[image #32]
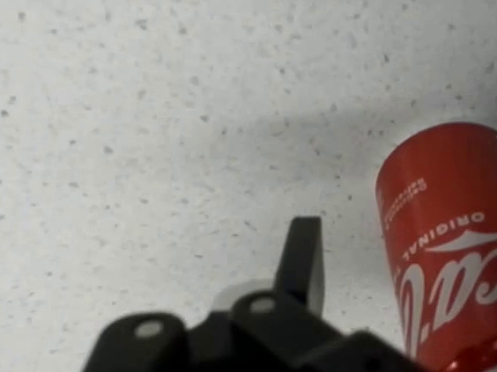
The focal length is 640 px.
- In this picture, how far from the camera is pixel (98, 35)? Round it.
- 8 inches
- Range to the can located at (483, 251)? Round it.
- 7 inches
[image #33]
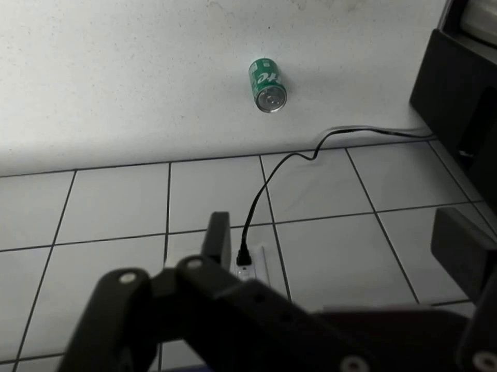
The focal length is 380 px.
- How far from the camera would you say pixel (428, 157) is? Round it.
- 34 inches
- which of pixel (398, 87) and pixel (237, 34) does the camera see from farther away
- pixel (398, 87)
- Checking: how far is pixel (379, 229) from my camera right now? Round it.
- 28 inches
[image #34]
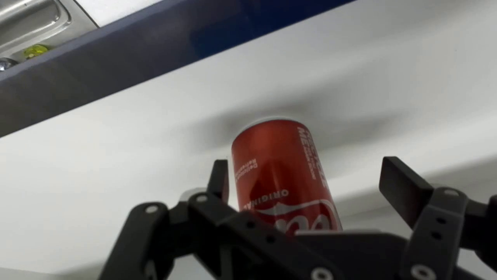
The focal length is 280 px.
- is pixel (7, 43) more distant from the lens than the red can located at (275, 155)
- yes
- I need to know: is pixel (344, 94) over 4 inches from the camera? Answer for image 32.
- yes
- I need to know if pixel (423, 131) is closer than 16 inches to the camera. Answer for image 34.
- yes
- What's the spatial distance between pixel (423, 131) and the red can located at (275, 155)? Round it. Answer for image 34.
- 5 inches
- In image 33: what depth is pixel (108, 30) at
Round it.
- 25 inches
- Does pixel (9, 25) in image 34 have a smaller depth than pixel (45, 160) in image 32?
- no
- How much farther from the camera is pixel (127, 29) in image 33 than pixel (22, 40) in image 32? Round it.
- 17 inches
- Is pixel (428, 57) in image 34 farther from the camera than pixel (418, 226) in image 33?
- no
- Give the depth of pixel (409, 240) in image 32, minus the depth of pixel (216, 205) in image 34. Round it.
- 3 inches
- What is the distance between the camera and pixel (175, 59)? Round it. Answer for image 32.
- 8 inches
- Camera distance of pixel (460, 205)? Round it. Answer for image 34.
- 4 inches
